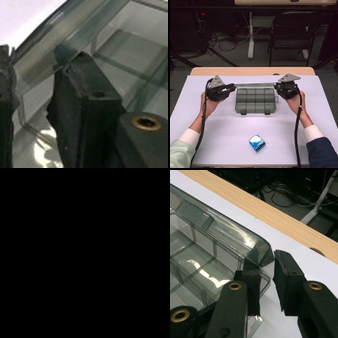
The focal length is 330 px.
Camera-to-spot at x=105, y=133 range? No need to be exact.
around 0.09 m
Check which of the spot at x=130, y=74 and the spot at x=150, y=152 is farther from the camera.
the spot at x=130, y=74
the depth at the spot at x=14, y=8? No need to be exact.
around 0.34 m
For the spot at x=118, y=118 and the spot at x=3, y=14, which is farther from the camera?
the spot at x=3, y=14
